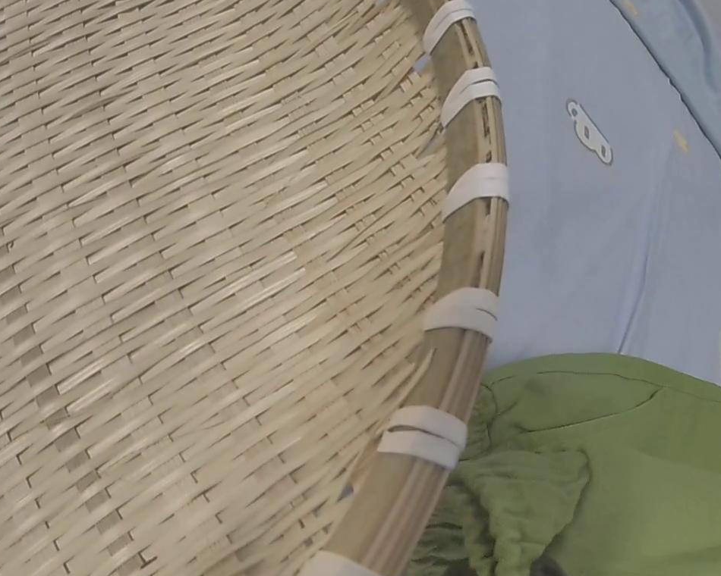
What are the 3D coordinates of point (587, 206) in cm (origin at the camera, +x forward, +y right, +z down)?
(21.5, 13.5, -5.6)

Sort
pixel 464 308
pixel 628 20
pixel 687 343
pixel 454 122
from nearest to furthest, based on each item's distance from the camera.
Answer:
pixel 464 308 → pixel 454 122 → pixel 687 343 → pixel 628 20

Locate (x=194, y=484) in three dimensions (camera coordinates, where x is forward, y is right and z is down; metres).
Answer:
(0.101, -0.049, 0.050)

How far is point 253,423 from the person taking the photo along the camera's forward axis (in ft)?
0.36

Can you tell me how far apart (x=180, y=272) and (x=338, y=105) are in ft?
0.23

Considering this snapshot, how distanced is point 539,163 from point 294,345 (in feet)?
0.57

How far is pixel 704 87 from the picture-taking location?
36.7 centimetres

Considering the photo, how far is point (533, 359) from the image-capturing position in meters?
0.16

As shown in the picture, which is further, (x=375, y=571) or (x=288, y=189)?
(x=288, y=189)

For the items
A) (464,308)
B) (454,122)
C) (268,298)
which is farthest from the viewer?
(268,298)

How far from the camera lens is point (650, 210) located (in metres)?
0.25

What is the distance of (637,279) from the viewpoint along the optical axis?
219mm

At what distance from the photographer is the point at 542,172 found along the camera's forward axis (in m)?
0.20

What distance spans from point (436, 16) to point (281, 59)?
55 millimetres

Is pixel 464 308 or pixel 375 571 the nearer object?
pixel 375 571

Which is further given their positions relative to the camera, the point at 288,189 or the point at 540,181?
the point at 540,181

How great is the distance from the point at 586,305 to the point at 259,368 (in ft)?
0.56

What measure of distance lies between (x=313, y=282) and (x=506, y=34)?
224 millimetres

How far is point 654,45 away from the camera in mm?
355

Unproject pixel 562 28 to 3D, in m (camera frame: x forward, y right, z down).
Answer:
(0.269, 0.144, -0.223)

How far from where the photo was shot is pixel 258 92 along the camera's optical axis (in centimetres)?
13.1

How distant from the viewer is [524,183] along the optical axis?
0.20 metres

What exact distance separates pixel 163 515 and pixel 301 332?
0.06m
